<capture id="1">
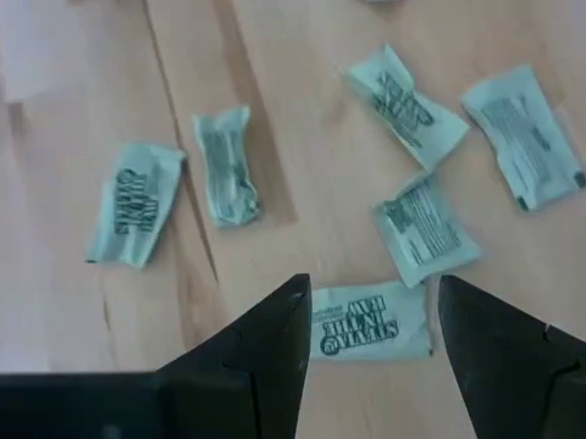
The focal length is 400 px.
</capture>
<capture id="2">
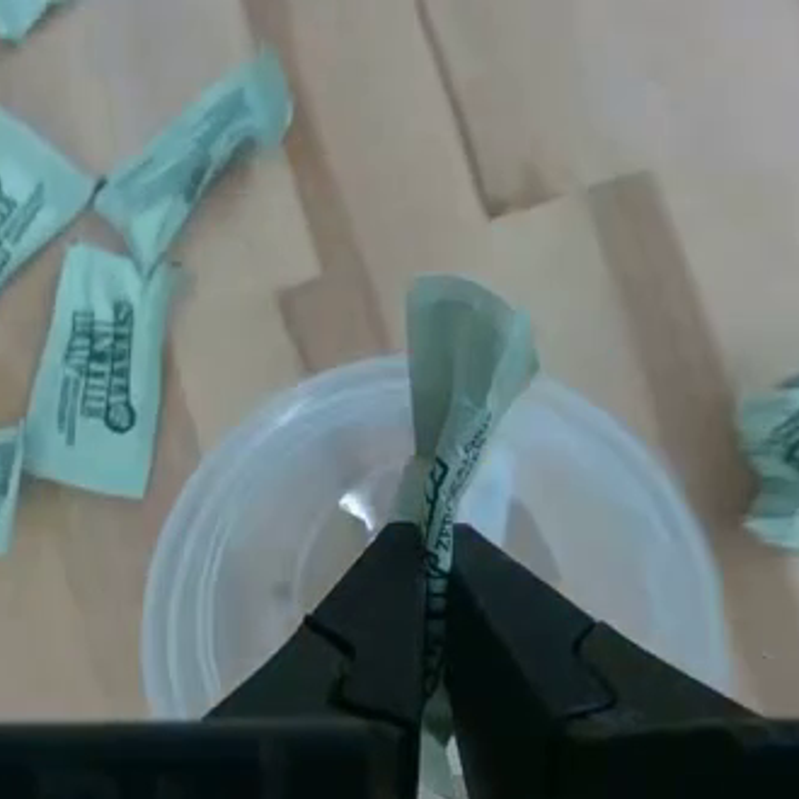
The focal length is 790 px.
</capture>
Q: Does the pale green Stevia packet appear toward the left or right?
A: left
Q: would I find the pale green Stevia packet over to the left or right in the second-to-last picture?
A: left
